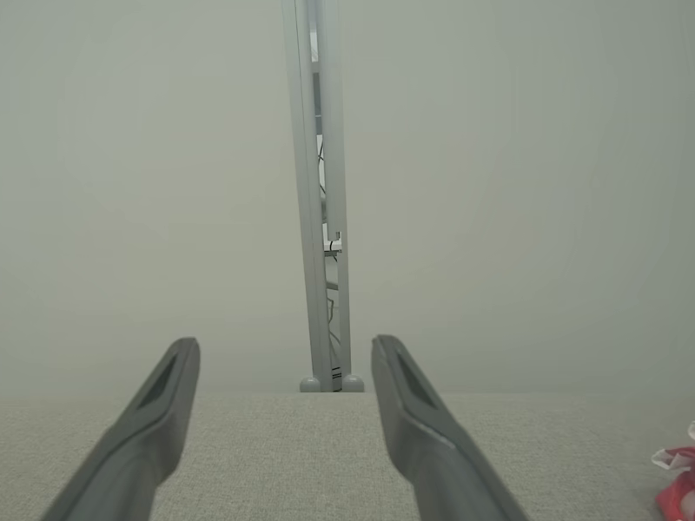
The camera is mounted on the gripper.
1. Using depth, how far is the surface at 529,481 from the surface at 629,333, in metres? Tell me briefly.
The 3D distance between the surface at 529,481 and the surface at 629,333 comes to 0.462 metres.
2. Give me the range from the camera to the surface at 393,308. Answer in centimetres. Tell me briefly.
The estimated depth of the surface at 393,308 from the camera is 71.2 centimetres.
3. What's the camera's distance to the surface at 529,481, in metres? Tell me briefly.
The surface at 529,481 has a depth from the camera of 0.323 metres.
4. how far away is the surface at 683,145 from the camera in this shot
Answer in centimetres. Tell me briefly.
The distance between the lens and the surface at 683,145 is 60.9 centimetres.
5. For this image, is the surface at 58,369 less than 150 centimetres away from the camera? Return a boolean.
True
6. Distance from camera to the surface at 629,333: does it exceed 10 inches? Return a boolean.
True
